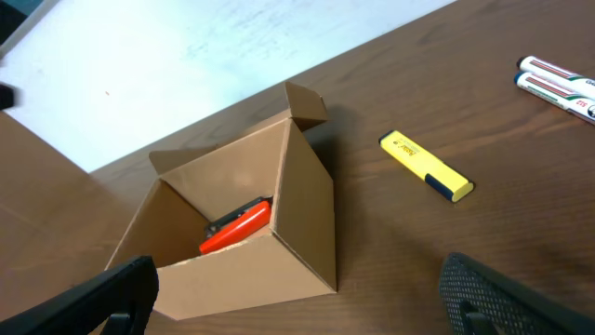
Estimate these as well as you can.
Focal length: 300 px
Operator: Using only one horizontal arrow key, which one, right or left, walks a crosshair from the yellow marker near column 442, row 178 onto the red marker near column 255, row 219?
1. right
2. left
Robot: 2. left
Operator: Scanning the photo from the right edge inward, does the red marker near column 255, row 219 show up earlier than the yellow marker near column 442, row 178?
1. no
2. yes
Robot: 1. no
